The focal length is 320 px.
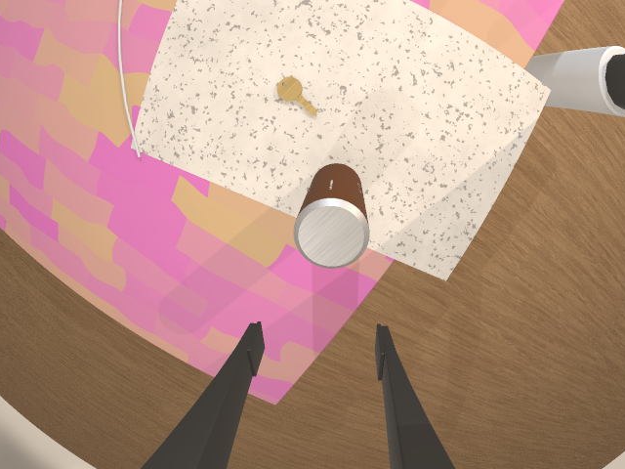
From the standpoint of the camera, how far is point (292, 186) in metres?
0.347

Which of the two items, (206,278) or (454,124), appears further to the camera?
(206,278)

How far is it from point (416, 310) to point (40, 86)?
1.295 metres

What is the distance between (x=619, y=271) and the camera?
1.039 m

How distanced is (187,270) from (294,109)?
9.62 inches

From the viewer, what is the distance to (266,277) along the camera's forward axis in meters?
0.397

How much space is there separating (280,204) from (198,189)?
3.90 inches

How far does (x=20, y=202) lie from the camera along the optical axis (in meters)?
0.398

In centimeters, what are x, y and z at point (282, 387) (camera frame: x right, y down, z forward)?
(-5.0, 24.3, 47.7)

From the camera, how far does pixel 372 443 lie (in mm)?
1605

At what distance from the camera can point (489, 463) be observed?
5.606 feet

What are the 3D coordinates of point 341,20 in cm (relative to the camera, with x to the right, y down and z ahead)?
(2.6, -21.3, 27.3)

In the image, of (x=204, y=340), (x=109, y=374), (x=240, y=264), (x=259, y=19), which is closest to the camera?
(x=259, y=19)

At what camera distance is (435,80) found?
28.7 centimetres

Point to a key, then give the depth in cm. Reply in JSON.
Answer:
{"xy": [294, 93], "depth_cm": 30.5}

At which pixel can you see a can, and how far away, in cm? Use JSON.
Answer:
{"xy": [333, 219], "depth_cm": 21.5}

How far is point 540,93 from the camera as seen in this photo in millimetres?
273

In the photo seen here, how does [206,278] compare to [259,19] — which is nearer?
[259,19]

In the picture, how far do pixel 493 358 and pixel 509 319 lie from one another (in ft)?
0.772
